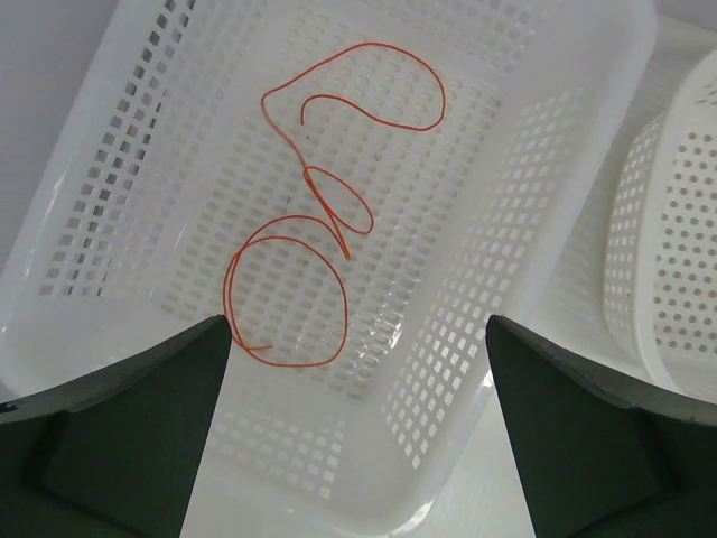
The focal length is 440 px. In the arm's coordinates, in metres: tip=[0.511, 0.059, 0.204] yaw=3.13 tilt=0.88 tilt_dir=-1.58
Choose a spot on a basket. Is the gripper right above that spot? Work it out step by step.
Basket: pixel (168, 167)
Where the gripper would land: (345, 300)
Error right in the picture: about -0.129 m
Error up in the picture: about 0.099 m
Picture right, in the arm's axes = (cos(yaw), sin(yaw)) = (cos(3.13), sin(3.13)) = (-1.000, 0.012)
Picture up, in the arm's axes = (-sin(yaw), cos(yaw)) = (-0.012, -1.000)
Move = error right * picture right + error up * picture up = -0.129 * (-1.000, 0.012) + 0.099 * (-0.012, -1.000) = (0.128, -0.101) m
New position = tip + move = (0.511, 0.059) + (0.128, -0.101) = (0.639, -0.042) m
Distance to move = sqrt(0.128^2 + (-0.101)^2) = 0.163 m
Lined up (within 0.02 m)? 0.163 >= 0.02, so no
